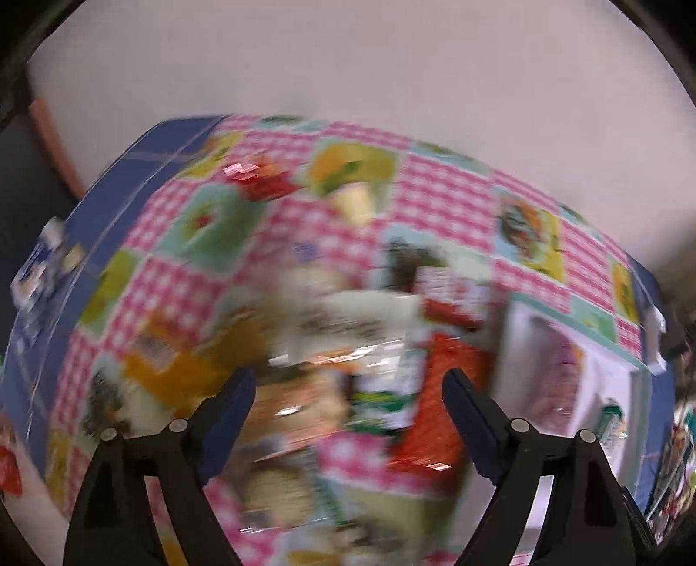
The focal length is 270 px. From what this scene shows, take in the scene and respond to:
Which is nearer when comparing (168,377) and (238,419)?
(238,419)

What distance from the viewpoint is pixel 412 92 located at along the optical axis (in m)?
0.273

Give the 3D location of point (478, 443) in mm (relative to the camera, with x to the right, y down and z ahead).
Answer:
(45, 50, 74)

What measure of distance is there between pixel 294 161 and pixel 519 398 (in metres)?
0.370

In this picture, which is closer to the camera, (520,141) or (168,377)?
(168,377)

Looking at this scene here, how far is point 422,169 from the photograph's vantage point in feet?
0.999

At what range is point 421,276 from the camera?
0.715 ft

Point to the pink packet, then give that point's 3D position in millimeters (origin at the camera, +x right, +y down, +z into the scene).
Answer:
[561, 383], at (183, 72, 164)

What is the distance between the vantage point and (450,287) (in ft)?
0.708

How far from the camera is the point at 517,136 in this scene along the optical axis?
0.264 metres

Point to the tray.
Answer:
(627,370)

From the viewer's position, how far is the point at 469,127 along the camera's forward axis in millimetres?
286

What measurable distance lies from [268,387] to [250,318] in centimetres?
7.5

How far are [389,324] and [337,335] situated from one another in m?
0.035

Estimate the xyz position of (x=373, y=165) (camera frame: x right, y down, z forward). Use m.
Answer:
(0.033, -0.168, 0.305)

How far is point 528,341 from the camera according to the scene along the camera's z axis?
217 mm

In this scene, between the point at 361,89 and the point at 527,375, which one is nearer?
the point at 527,375

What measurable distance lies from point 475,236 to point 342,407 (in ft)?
0.751

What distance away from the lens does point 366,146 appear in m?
0.317
